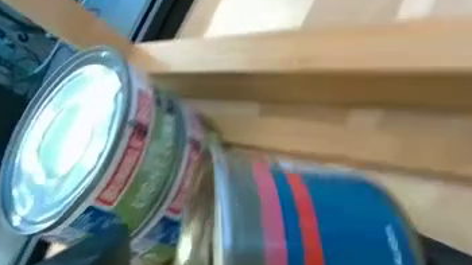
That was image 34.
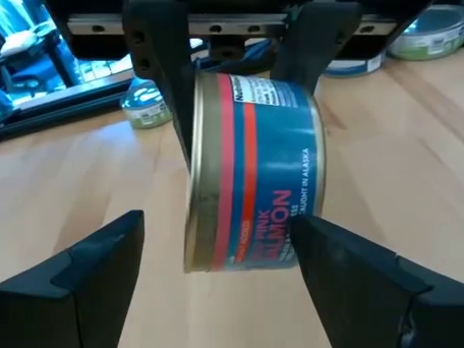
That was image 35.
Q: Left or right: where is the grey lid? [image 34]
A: left
